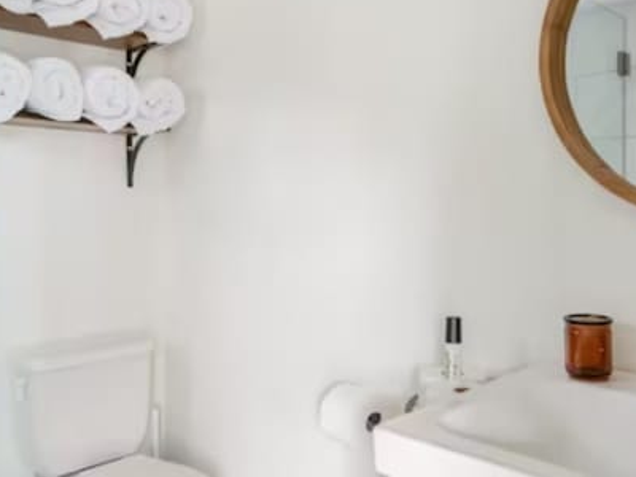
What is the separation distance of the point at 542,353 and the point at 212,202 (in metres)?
1.20

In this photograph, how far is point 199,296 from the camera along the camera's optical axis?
86.0 inches

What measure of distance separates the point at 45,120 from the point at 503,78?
1310 millimetres

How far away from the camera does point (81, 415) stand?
2008 mm

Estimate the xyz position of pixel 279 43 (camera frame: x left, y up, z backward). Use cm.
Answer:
(11, 57, -187)

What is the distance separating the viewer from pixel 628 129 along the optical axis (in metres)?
1.17

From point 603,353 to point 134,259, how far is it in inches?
65.2

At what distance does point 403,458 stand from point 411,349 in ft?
1.89

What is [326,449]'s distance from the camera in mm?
1747

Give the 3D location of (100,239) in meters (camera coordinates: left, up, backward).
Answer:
(0.73, 0.00, -2.22)

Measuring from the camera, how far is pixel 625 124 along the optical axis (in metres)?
1.18

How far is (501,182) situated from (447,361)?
41 centimetres

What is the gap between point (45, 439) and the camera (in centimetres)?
195

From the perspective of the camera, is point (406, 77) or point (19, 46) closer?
point (406, 77)

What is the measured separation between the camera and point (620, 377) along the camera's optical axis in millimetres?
1146

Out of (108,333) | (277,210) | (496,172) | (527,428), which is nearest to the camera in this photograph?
(527,428)

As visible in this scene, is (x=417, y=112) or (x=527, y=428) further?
(x=417, y=112)

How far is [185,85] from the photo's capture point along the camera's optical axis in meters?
2.22

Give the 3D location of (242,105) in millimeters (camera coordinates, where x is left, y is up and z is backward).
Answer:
(232, 412, -2000)

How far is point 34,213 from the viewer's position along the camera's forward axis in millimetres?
2091

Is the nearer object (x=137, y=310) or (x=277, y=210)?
(x=277, y=210)

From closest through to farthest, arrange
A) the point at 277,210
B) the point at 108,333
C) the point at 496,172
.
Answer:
the point at 496,172, the point at 277,210, the point at 108,333

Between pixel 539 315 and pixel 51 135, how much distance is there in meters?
1.62
